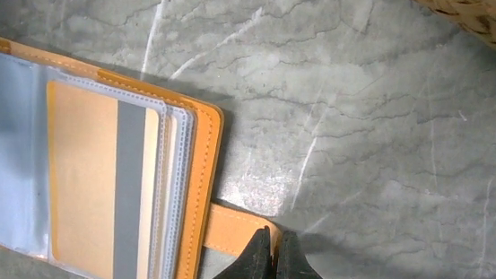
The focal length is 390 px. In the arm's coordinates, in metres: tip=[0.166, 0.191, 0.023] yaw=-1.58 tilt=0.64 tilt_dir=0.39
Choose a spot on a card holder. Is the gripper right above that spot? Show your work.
Card holder: pixel (65, 152)
Spot straight below the gripper: (287, 225)
Gap right in the image ≈ -0.095 m
Gap up in the image ≈ 0.028 m
Image right, in the arm's axes = (cos(yaw), sin(yaw)) = (cos(-1.58), sin(-1.58)) = (-0.009, -1.000)
Image up, in the arm's axes = (-sin(yaw), cos(yaw)) = (1.000, -0.009)
Move = gap right × image right + gap up × image up = -0.095 × (-0.009, -1.000) + 0.028 × (1.000, -0.009) = (0.029, 0.095) m
Goal = tip + move = (0.166, 0.191) + (0.029, 0.095) = (0.195, 0.286) m
Distance to move = √(0.029² + 0.095²) = 0.099 m
Lined up (within 0.02 m)? 0.099 ≥ 0.02, so no
